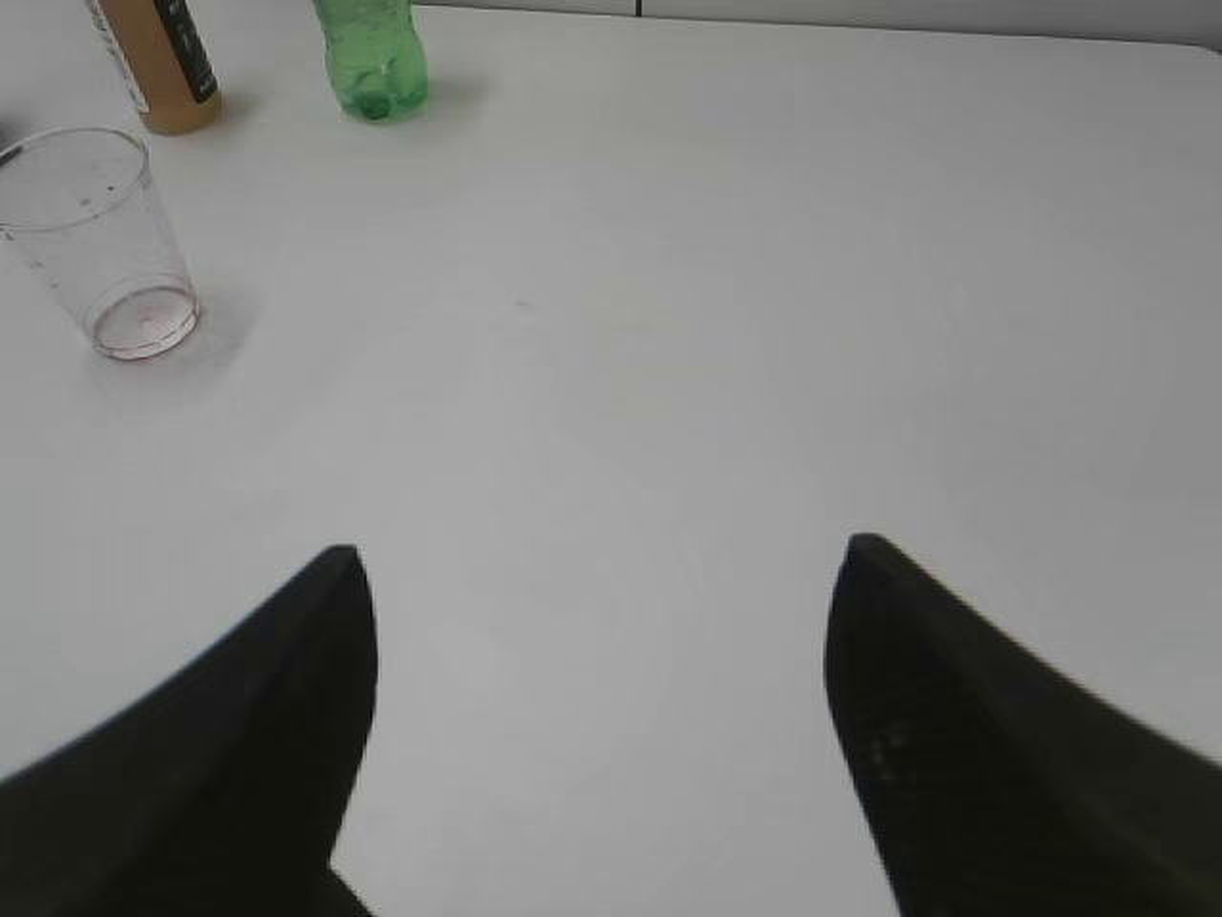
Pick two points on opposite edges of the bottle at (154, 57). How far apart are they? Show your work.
Real size: about 4.7 cm
Edge pixels: (123, 73), (197, 37)
Size in the image = sqrt((197 - 123)^2 + (73 - 37)^2) = 82 px
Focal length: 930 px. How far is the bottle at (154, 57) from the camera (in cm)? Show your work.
Distance from the camera = focal length * real size / size in the image = 930 * 4.7 / 82 = 53.3 cm
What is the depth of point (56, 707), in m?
0.344
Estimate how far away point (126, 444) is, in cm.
42.3
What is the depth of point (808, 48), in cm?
61.9
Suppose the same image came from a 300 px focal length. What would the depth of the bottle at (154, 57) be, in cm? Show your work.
Distance from the camera = focal length * real size / size in the image = 300 * 4.7 / 82 = 17.2 cm
